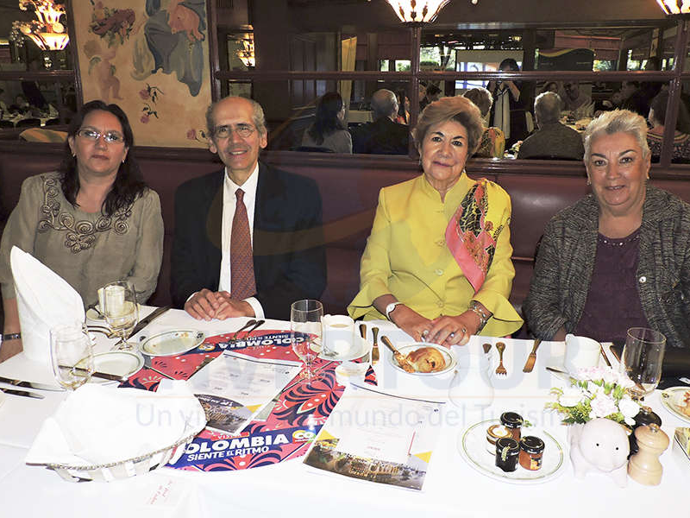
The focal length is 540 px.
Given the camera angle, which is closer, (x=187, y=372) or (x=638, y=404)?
(x=638, y=404)

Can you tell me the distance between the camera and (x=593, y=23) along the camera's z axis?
8.93 m

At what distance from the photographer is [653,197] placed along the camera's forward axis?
192 cm

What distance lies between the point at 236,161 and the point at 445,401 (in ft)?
4.63

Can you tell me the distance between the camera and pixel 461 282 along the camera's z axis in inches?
83.7

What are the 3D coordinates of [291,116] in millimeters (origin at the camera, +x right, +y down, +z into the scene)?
(-786, -2122, 7999)

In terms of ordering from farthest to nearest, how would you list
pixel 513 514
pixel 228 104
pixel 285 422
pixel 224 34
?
pixel 224 34 → pixel 228 104 → pixel 285 422 → pixel 513 514

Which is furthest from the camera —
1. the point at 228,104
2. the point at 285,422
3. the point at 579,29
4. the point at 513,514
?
the point at 579,29

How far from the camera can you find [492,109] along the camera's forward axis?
6483 mm

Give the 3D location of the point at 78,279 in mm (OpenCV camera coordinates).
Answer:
(-1106, 84, 2256)

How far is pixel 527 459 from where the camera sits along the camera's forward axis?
3.31ft

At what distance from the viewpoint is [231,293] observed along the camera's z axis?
232 cm

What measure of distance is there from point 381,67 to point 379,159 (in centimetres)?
919

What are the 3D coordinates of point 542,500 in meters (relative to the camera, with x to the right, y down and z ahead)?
(0.35, 0.43, 0.94)

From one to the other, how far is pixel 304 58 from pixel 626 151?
27.2 ft

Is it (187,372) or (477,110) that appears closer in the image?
(187,372)

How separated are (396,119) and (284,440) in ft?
13.5

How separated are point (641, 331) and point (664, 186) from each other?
226 cm

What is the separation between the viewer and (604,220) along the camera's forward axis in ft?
6.49

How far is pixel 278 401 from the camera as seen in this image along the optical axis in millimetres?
1240

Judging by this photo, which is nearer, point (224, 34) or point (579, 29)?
point (224, 34)

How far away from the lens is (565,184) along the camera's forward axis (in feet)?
10.5

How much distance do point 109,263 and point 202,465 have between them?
4.75 ft
